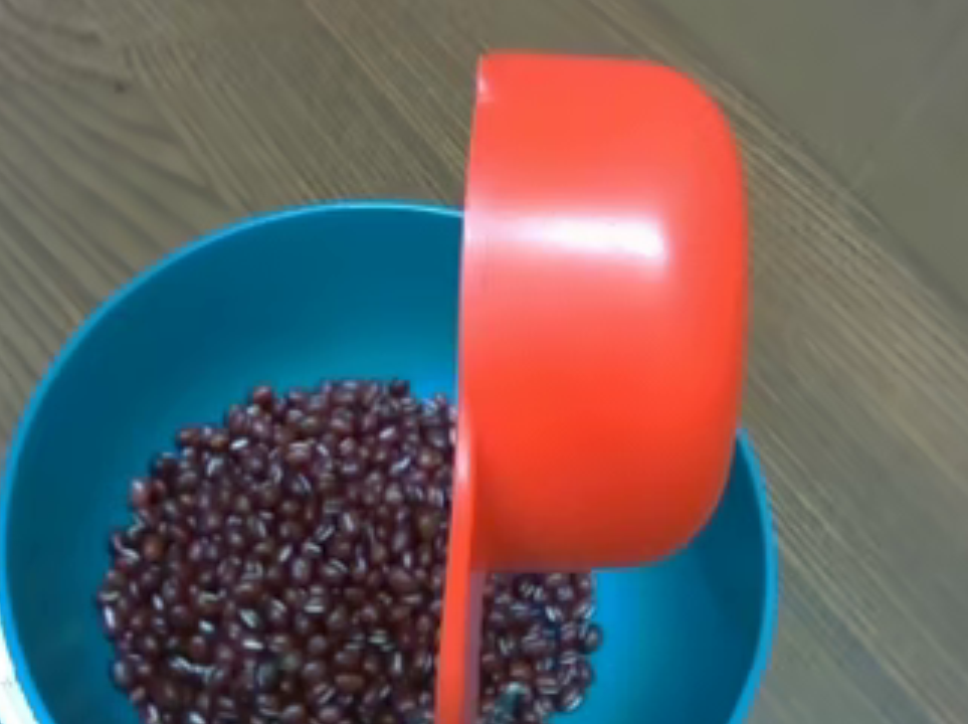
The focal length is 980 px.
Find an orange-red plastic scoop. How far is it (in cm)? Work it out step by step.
Pixel: (604, 239)
Endpoints: (456, 460), (721, 476)
Span in pixels = sqrt((721 - 456)**2 + (476 - 460)**2) = 265 px
Real span ~ 2.9 cm
Distance = focal length * real span / span in pixels = 980 * 2.9 / 265 = 10.7 cm
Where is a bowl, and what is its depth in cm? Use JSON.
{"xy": [303, 300], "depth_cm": 26.6}
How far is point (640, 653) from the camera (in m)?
0.259
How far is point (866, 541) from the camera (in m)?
0.355
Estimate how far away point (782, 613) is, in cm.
33.4
